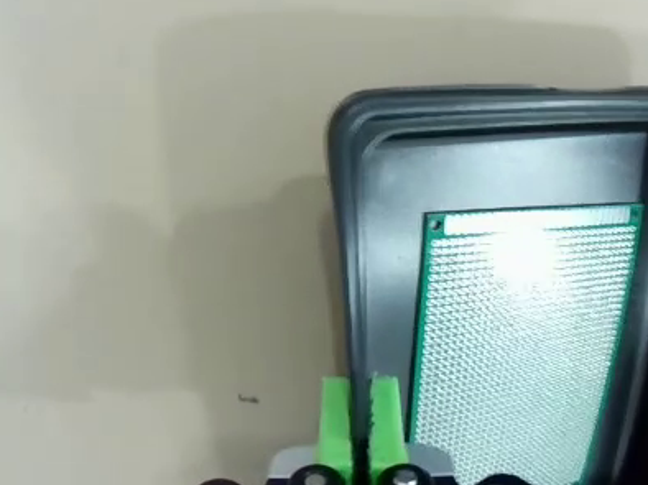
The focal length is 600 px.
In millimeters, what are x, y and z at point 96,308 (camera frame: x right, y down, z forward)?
(-63, 18, 154)

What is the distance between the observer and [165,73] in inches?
5.61

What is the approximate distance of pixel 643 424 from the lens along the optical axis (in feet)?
0.596

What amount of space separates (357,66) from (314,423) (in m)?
0.106

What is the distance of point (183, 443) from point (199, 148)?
88 mm

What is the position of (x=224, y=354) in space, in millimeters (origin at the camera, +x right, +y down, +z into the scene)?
(-28, 32, 166)

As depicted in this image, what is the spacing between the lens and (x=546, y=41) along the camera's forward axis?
0.533 ft

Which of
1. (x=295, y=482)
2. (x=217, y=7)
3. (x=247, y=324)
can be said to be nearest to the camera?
(x=295, y=482)

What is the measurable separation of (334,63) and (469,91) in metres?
0.050

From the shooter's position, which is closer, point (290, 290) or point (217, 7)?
point (217, 7)

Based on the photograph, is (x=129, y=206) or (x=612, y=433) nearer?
(x=129, y=206)

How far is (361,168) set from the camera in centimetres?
11.1

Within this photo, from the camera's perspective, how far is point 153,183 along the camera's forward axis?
149 millimetres

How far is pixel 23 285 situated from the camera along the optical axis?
14.8 cm

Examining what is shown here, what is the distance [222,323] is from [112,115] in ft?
0.208

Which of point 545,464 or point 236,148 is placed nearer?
point 236,148

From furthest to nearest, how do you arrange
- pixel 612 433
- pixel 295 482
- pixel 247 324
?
1. pixel 612 433
2. pixel 247 324
3. pixel 295 482

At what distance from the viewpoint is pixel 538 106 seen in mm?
115

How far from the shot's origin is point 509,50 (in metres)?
0.161

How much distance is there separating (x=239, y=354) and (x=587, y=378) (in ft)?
0.365

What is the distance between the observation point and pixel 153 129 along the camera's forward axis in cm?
14.6

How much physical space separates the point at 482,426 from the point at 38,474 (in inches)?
5.52

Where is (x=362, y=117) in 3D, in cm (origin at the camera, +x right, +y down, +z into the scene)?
(0.7, -2.3, 10.7)
